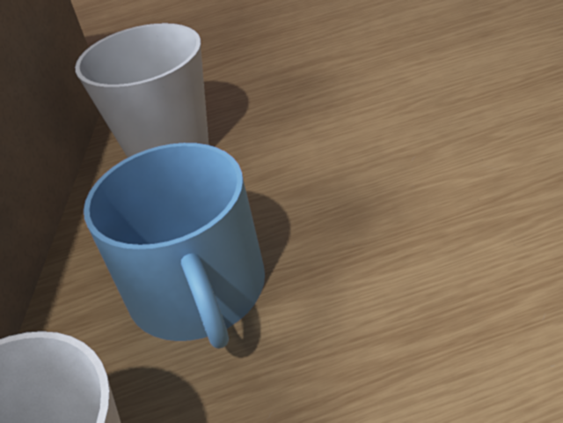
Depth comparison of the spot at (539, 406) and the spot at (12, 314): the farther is the spot at (12, 314).
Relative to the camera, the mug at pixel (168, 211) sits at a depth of 408 mm.
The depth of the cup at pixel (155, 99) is 428 mm.
